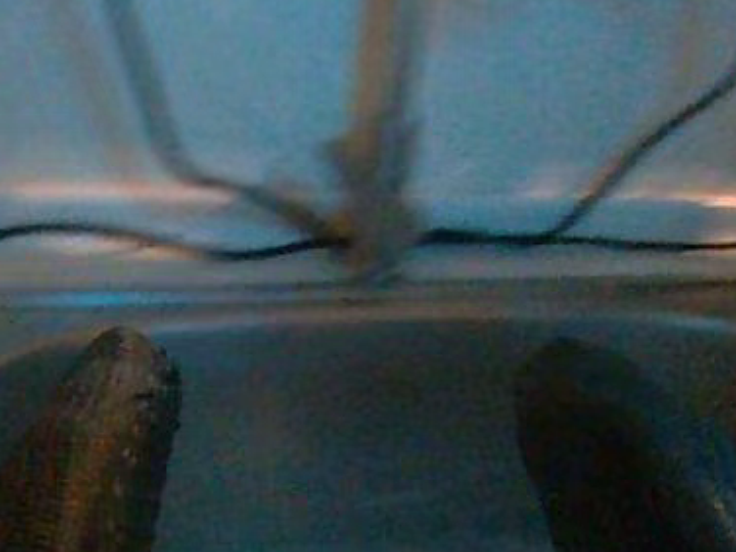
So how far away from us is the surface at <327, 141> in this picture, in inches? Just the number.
18.4

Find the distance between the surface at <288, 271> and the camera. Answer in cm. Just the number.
44.9

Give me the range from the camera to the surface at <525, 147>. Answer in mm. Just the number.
530

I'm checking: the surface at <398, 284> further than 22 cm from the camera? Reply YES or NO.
YES

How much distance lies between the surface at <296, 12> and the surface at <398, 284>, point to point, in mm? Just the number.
158

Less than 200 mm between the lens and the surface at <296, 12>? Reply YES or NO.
NO

